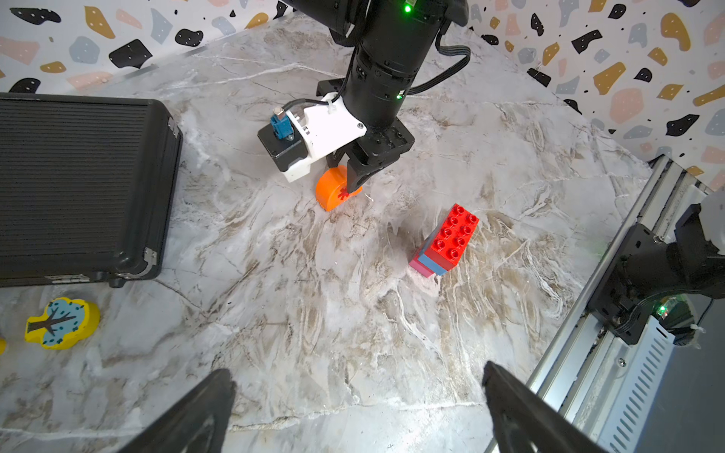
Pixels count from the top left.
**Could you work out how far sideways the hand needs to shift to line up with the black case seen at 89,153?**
11.8 in to the left

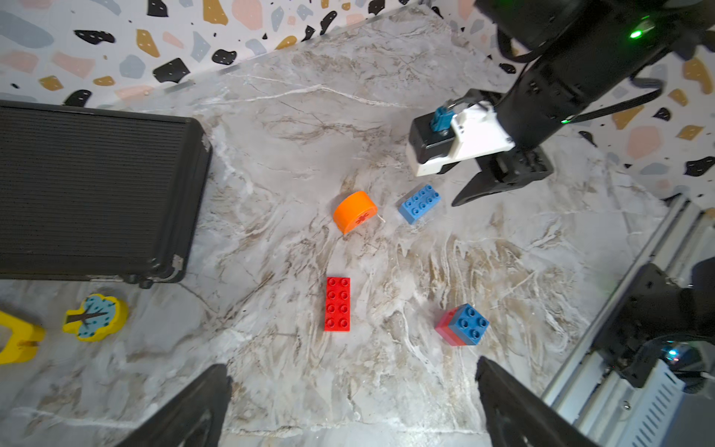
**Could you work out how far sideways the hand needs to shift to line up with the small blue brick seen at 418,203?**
4.0 in to the right

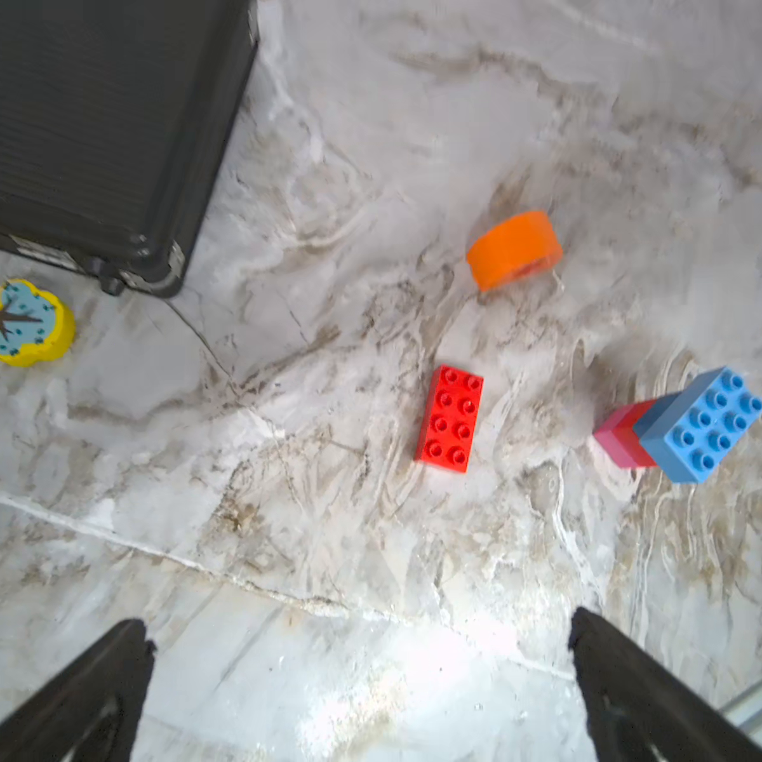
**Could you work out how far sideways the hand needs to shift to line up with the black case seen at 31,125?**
7.1 in to the left

